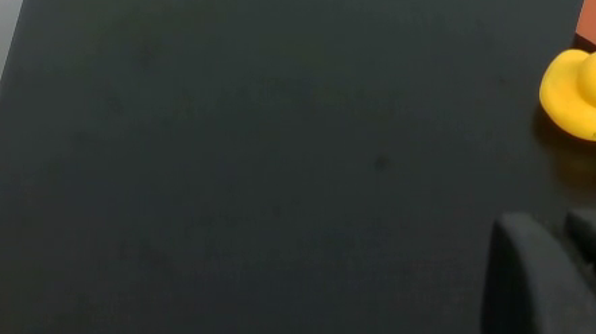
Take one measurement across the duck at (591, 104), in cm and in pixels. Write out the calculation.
Actual size ~ 4.5 cm
Endpoints: (591, 54), (591, 140)
Apparent size = 140 - 54 = 86 px
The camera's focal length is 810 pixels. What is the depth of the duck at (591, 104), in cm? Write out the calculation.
Depth = focal length * actual size / apparent size = 810 * 4.5 / 86 = 42.4 cm
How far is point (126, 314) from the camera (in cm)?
34.9
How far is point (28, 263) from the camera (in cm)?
36.8
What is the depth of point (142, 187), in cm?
40.3
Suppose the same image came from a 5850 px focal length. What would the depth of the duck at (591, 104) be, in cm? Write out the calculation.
Depth = focal length * actual size / apparent size = 5850 * 4.5 / 86 = 306.1 cm
